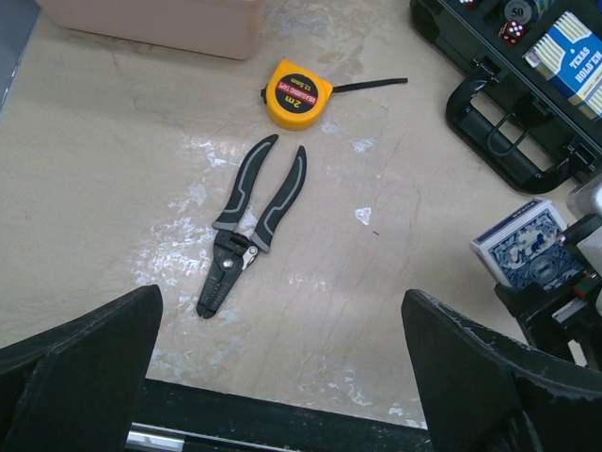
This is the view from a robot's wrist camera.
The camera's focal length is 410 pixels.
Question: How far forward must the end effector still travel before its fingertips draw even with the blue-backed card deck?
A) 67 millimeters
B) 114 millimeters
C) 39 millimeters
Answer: B) 114 millimeters

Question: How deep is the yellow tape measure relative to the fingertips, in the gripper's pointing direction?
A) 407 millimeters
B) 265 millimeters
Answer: B) 265 millimeters

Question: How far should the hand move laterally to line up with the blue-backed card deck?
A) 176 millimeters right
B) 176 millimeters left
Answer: A) 176 millimeters right

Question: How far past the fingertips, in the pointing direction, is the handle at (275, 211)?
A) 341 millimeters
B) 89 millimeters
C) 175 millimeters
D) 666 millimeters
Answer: C) 175 millimeters

